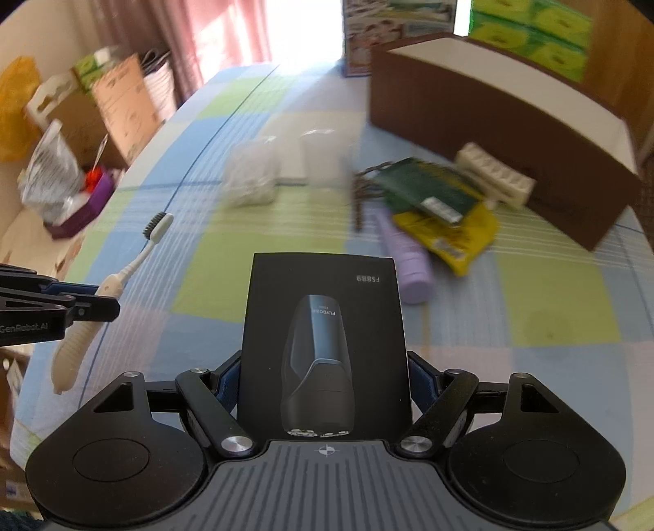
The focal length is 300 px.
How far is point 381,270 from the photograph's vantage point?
0.127 m

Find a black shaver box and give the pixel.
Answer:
(325,323)

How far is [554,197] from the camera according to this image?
253 millimetres

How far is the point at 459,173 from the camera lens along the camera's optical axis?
29.4 cm

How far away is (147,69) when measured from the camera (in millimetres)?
923

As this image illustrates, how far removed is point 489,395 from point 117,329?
29.0 cm

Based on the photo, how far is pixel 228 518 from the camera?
3.6 centimetres

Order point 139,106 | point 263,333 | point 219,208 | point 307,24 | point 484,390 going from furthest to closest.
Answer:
point 307,24, point 139,106, point 219,208, point 263,333, point 484,390

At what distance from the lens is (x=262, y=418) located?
9.6 cm

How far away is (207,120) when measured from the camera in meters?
0.428

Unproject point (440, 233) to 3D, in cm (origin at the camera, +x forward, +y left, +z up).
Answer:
(24.9, -9.8, 4.2)

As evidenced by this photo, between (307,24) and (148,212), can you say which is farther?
(307,24)

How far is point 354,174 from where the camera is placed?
0.306m

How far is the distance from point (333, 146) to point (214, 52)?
1.421m

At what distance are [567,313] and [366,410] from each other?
0.250 metres

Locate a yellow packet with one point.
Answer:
(453,233)

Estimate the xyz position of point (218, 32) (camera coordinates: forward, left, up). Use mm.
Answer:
(1016, 518, 1188)

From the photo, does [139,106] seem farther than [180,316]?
Yes

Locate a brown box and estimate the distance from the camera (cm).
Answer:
[491, 111], 24.3 cm

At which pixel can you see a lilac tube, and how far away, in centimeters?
[408,261], 23.5 centimeters

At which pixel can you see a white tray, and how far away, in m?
(495,175), 0.264 m

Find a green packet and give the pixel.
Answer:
(425, 188)

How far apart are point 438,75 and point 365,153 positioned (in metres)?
0.134
